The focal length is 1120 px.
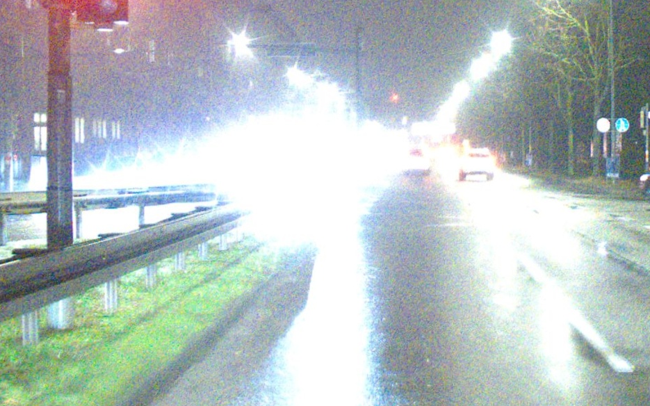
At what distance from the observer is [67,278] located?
7.20 metres

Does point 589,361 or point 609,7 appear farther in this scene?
point 609,7

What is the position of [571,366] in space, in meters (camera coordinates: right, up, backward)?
(1.83, -1.16, -8.28)

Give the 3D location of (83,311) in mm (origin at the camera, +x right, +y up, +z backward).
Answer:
(-1999, -859, -9726)

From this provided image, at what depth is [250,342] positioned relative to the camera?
937 centimetres

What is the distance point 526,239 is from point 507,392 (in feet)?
39.8

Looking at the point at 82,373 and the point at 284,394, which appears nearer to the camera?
the point at 82,373

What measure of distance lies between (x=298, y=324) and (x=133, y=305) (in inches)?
59.5

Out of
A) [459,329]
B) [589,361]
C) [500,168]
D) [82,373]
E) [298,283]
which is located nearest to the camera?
[82,373]

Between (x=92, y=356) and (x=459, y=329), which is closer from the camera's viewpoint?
(x=92, y=356)

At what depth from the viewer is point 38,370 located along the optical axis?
22.9ft

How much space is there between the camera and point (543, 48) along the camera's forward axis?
56075mm

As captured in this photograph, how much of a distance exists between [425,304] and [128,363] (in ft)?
15.7

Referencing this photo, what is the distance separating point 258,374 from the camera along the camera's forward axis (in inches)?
321

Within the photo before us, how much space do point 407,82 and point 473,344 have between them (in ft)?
109

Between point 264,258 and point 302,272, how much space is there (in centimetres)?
52

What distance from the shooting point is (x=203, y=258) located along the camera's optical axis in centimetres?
1386

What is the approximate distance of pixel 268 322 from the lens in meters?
10.7

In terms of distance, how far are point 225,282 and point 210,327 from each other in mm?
2551

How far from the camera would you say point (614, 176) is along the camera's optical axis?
51.7 m

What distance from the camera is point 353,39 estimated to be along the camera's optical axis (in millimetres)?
41915

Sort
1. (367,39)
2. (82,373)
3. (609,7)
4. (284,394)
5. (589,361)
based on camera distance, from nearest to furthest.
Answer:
(82,373)
(284,394)
(589,361)
(367,39)
(609,7)

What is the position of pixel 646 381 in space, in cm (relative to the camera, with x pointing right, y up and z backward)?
(223, -119, -766)
